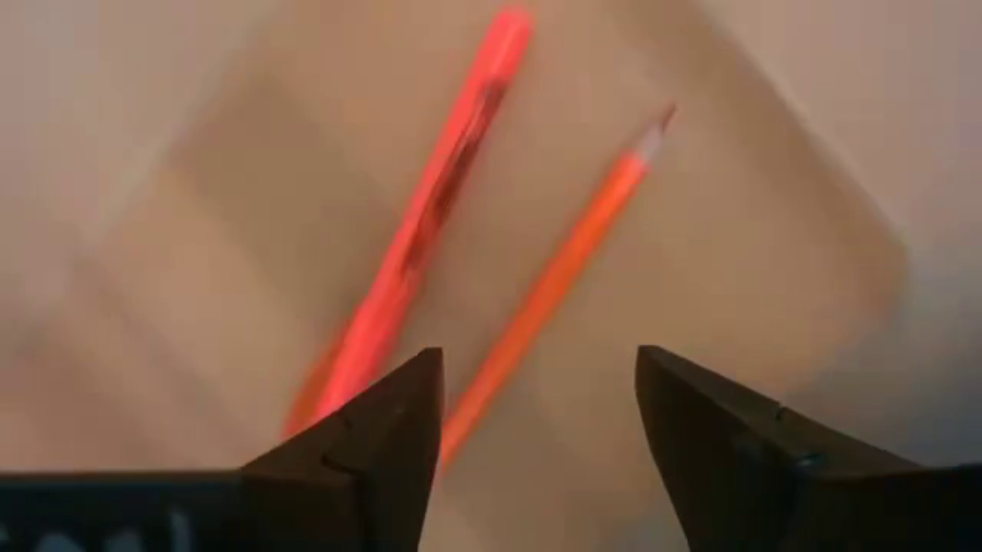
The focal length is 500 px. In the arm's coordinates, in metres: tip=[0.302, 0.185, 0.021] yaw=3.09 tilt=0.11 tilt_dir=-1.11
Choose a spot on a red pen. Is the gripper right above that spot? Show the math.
Red pen: at (430, 200)
Spot straight below the gripper: (534, 322)
Gap right in the picture ≈ -0.028 m
Gap up in the picture ≈ 0.033 m
Picture right, in the arm's axes = (cos(yaw), sin(yaw)) = (cos(3.09), sin(3.09)) = (-0.999, 0.052)
Picture up, in the arm's axes = (-sin(yaw), cos(yaw)) = (-0.052, -0.999)
Move = gap right · picture right + gap up · picture up = -0.028 · (-0.999, 0.052) + 0.033 · (-0.052, -0.999) = (0.026, -0.034) m
Goal = tip + move = (0.302, 0.185) + (0.026, -0.034) = (0.328, 0.151) m
Length of the move = √(0.026² + (-0.034)²) = 0.043 m
Lined up (within 0.02 m)? 0.043 ≥ 0.02, so no
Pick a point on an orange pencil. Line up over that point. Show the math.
Orange pencil: at (560, 276)
Spot straight below the gripper: (534, 322)
Gap right in the picture ≈ 0.006 m
Gap up in the picture ≈ 0.012 m
Picture right, in the arm's axes = (cos(yaw), sin(yaw)) = (cos(3.09), sin(3.09)) = (-0.999, 0.052)
Picture up, in the arm's axes = (-sin(yaw), cos(yaw)) = (-0.052, -0.999)
Move = gap right · picture right + gap up · picture up = 0.006 · (-0.999, 0.052) + 0.012 · (-0.052, -0.999) = (-0.007, -0.012) m
Goal = tip + move = (0.302, 0.185) + (-0.007, -0.012) = (0.295, 0.173) m
Length of the move = √((-0.007)² + (-0.012)²) = 0.014 m
Already lined up (within 0.02 m)? 0.014 < 0.02, so yes
